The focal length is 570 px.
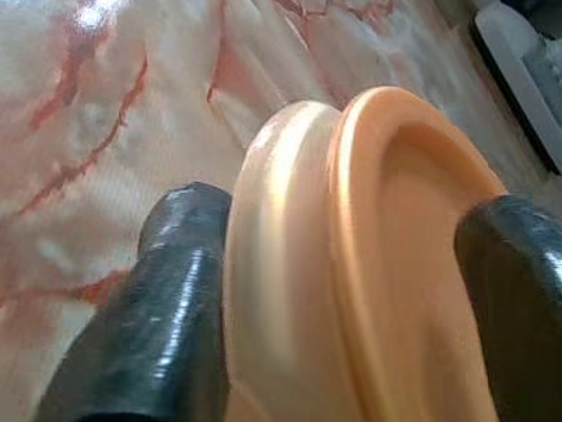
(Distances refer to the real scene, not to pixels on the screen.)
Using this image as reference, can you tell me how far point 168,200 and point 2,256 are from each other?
3.2 centimetres

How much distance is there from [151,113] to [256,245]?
0.086 metres

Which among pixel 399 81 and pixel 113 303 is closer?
pixel 113 303

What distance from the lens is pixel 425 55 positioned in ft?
1.390

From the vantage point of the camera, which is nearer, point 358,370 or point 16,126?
point 358,370

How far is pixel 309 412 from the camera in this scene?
7.5 centimetres

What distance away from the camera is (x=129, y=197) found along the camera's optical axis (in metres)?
0.136

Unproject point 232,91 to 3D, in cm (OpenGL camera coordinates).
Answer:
(-1.6, 4.0, -19.1)

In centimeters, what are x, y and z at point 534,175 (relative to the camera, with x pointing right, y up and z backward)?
(26.7, 3.7, -57.8)

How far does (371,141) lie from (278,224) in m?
0.029

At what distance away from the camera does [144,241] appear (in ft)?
0.332

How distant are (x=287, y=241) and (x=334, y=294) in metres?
0.011

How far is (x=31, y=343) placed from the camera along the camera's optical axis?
0.103 meters

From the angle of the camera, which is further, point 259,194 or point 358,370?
point 259,194

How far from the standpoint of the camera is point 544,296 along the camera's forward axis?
0.067m

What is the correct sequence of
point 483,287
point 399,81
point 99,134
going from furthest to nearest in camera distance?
point 399,81, point 99,134, point 483,287

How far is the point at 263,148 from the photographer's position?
107 millimetres

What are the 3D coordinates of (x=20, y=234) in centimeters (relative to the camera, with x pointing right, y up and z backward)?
(-5.0, -0.4, -11.2)

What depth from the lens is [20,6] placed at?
0.138 metres

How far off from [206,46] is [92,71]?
0.178 feet

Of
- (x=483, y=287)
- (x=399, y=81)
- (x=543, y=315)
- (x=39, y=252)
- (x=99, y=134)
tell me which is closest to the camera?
(x=543, y=315)

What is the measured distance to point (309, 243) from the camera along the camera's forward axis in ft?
0.268
